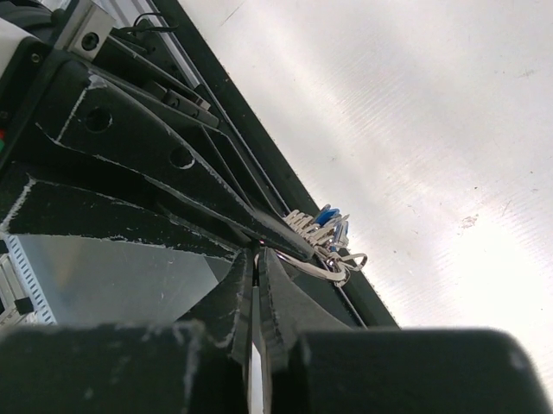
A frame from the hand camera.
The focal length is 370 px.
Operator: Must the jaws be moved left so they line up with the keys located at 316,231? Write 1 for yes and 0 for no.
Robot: 0
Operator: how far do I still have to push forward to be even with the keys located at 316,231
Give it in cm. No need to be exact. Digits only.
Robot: 7
